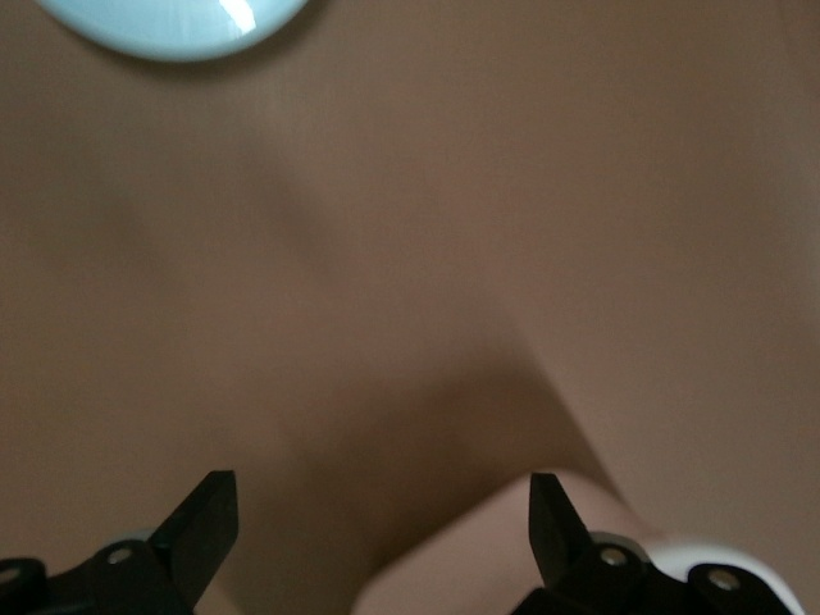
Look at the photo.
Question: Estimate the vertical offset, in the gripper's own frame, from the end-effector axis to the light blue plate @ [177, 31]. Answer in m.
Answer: Shift 0.207 meters up.

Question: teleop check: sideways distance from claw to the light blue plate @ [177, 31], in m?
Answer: Probably 0.120 meters to the left.

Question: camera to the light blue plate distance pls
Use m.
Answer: I'd say 0.270 meters.

